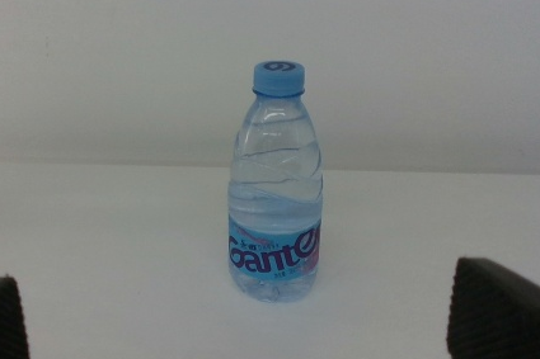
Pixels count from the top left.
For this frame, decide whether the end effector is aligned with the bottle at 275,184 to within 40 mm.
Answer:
Nope.
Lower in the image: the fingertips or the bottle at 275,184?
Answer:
The fingertips.
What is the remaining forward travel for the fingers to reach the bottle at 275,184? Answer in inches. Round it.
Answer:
9
